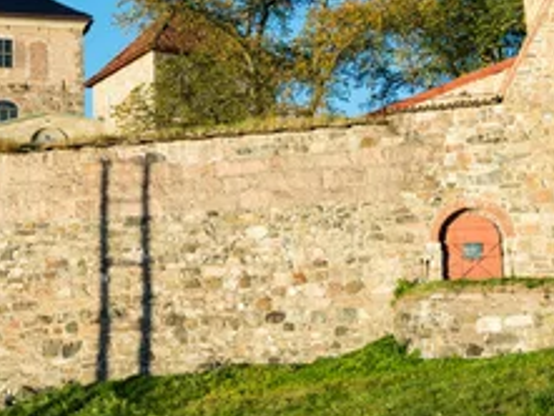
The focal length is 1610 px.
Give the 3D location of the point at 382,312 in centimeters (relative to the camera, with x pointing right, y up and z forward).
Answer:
(190, -189, 2982)

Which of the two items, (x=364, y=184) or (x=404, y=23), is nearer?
(x=364, y=184)

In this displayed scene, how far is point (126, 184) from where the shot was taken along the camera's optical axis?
102 ft

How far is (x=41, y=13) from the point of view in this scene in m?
68.3

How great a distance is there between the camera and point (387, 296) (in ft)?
98.0

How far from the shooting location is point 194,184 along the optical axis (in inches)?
1214

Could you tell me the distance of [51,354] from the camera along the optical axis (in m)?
30.5

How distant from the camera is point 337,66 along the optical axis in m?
46.0

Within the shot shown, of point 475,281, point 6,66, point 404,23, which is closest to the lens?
point 475,281

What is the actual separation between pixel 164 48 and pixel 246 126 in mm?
26643

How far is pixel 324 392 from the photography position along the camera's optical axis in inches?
1078

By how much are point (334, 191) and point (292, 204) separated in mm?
828

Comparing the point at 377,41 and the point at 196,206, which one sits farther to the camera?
the point at 377,41

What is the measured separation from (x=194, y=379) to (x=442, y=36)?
777 inches

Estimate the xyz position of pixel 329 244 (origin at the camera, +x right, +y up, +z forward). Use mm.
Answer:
(962, -668, 30129)

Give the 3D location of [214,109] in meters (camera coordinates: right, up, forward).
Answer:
(-1.77, 2.81, 45.67)

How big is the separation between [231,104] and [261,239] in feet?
51.8

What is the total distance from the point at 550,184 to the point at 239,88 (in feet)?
57.4

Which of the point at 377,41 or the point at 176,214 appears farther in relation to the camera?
the point at 377,41

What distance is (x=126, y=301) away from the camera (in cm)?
3054

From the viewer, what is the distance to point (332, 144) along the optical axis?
30442 millimetres

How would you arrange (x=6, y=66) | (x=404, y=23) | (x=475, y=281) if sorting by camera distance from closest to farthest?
(x=475, y=281)
(x=404, y=23)
(x=6, y=66)

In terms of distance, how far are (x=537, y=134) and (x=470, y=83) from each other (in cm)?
314
